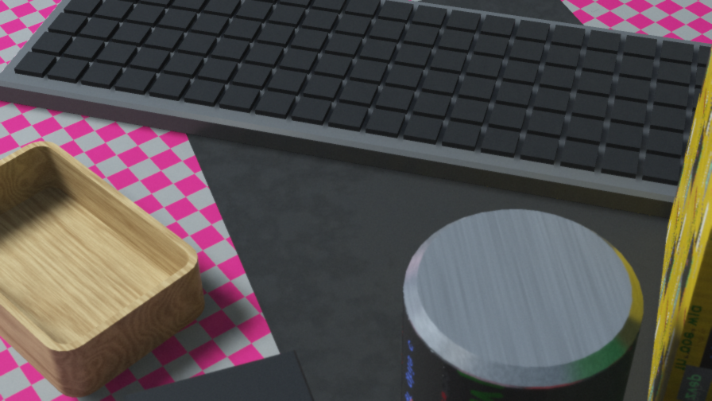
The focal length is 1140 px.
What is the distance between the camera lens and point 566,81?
58.0 centimetres

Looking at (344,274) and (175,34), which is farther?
(175,34)

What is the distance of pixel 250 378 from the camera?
376mm

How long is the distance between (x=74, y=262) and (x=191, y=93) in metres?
0.114

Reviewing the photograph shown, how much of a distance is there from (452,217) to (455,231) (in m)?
0.163

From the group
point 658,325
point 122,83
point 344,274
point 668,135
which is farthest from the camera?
point 122,83

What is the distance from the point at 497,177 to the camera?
21.26 inches

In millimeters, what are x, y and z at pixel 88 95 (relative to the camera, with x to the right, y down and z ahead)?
(-136, -53, 582)

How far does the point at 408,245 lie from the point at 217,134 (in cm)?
12.0

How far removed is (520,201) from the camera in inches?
21.25

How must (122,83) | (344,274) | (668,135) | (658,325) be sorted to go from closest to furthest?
(658,325), (344,274), (668,135), (122,83)

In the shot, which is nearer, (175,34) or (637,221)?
(637,221)

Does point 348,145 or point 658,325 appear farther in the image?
point 348,145

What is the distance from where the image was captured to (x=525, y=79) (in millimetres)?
582

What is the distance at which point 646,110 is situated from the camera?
56.7 cm

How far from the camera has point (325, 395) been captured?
45.9 cm

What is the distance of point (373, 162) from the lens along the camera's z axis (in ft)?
1.824

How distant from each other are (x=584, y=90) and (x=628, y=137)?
0.040 meters

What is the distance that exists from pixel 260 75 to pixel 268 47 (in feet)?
0.083

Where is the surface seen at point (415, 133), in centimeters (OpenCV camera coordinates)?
(2.9, -3.2, 55.2)

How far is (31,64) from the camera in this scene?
0.597m

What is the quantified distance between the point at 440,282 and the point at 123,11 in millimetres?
345

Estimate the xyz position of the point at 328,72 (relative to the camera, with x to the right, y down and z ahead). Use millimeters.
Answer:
(-14, -66, 589)
